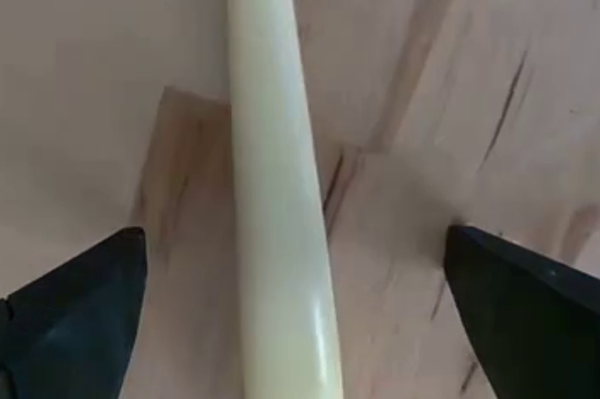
(1) How far away from the fingertips is the cream handle at column 279, row 270, in inches?
Solution: 0.5in.
